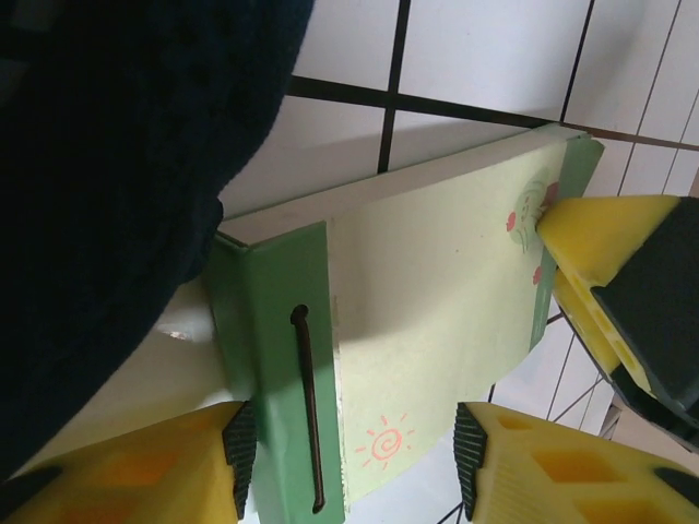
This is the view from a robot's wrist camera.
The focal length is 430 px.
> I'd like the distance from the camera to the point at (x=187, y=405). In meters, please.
0.096 m
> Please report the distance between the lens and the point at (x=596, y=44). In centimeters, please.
17.0 cm
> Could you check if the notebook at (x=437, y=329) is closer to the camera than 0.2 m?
yes
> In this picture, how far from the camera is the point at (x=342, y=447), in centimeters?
11.0 cm
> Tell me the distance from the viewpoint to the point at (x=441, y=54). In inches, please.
4.5 in
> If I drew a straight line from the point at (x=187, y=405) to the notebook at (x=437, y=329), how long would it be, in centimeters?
7.0 cm
